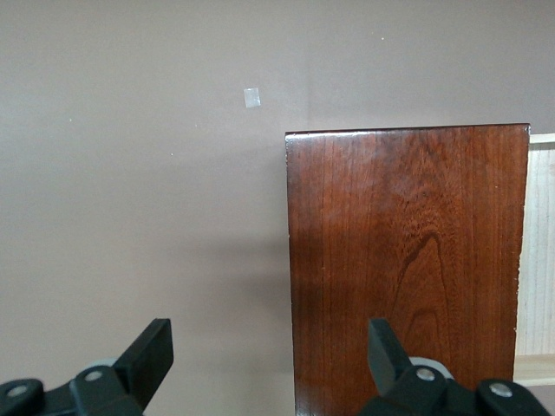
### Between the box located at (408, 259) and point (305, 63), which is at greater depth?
point (305, 63)

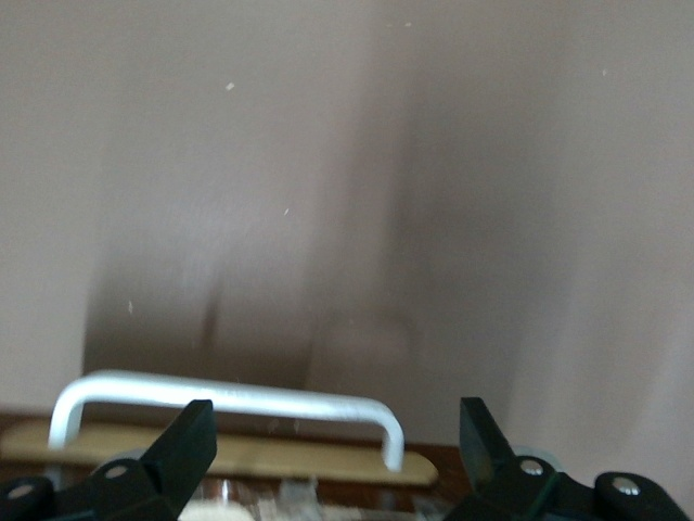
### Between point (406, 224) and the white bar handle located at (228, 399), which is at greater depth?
point (406, 224)

